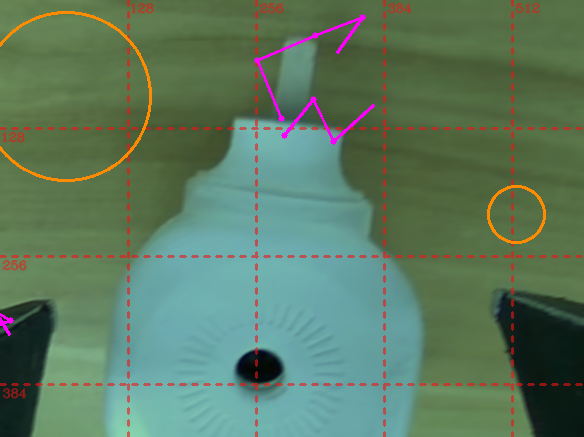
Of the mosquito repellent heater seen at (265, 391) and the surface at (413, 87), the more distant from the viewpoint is the surface at (413, 87).
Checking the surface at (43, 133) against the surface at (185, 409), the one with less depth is the surface at (185, 409).
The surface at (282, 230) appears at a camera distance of nine centimetres.
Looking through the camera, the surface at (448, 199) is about sixteen centimetres away.
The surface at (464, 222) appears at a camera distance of sixteen centimetres.
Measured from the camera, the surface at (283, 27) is fifteen centimetres away.
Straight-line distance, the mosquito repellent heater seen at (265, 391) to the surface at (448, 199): eight centimetres.
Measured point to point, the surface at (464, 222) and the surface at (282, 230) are seven centimetres apart.
